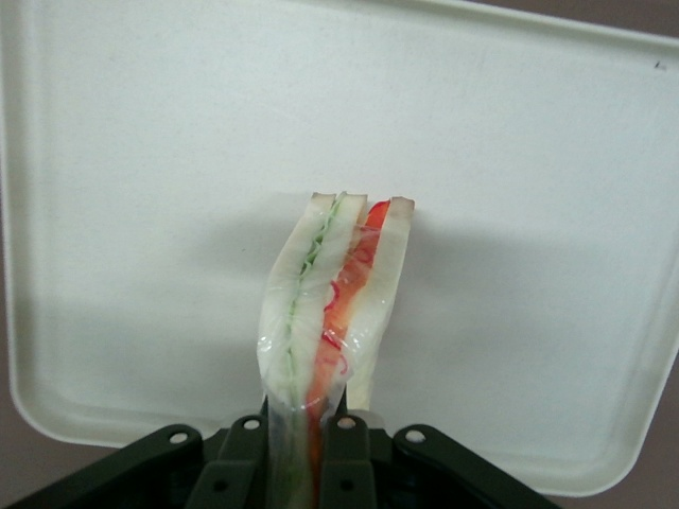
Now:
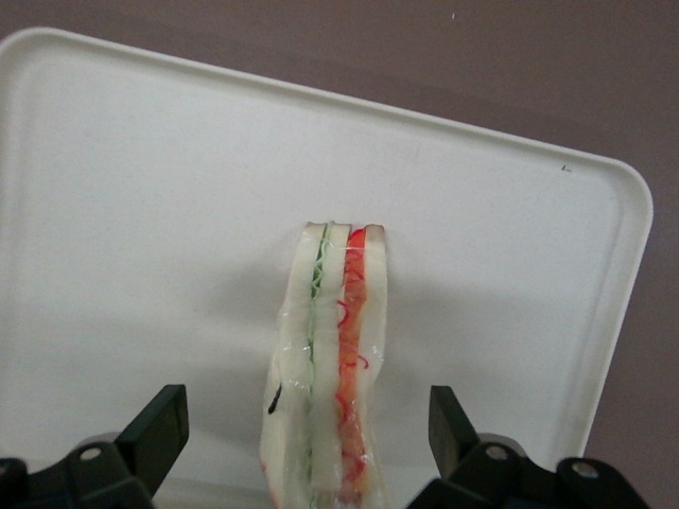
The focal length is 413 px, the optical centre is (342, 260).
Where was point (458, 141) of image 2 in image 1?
[532, 40]
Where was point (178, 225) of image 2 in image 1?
[219, 157]
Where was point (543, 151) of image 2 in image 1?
[636, 43]
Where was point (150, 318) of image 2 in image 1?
[197, 260]
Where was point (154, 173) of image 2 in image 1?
[188, 99]
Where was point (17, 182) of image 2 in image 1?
[44, 119]
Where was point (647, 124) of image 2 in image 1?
out of view
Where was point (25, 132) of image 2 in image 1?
[45, 59]
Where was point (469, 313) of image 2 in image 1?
[540, 240]
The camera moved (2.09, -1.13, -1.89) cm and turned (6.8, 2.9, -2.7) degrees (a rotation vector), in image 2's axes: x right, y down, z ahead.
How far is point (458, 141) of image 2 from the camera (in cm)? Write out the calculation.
Same point in image 1: (532, 40)
Lens distortion: small
With the camera's turn undone = (532, 40) rotated by (-6.8, -2.9, 2.7) degrees = (507, 111)
Parallax in x = 507 − 458 = 49 px
Pixels from centre = 507 − 342 = 165 px
Depth = (focal length × move right − pixels from centre × move ahead) ÷ parallax = (413 × 2.09 − 165 × (-1.89)) ÷ 49 = (863.17 − (-311.85)) ÷ 49 = 1175.02 ÷ 49 = 24.0 cm
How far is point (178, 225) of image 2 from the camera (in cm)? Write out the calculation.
Same point in image 1: (219, 157)
Lens distortion: small
With the camera's turn undone = (219, 157) rotated by (-6.8, -2.9, 2.7) degrees = (203, 200)
Parallax in x = 203 − 178 = 25 px
Pixels from centre = 203 − 342 = -139 px
Depth = (focal length × move right − pixels from centre × move ahead) ÷ parallax = (413 × 2.09 − (-139) × (-1.89)) ÷ 25 = (863.17 − 262.71) ÷ 25 = 600.46 ÷ 25 = 24.0 cm
